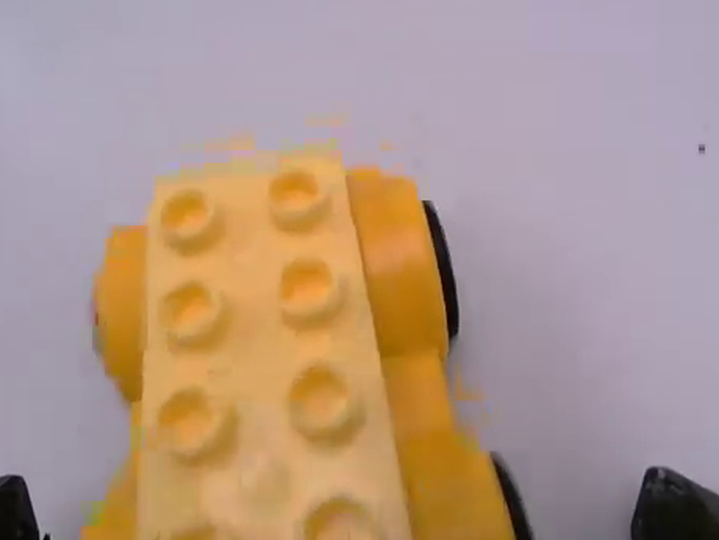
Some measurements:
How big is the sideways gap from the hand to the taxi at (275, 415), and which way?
0.7 cm left

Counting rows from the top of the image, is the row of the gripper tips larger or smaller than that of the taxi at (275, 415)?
larger

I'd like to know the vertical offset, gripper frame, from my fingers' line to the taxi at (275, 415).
2.6 cm up

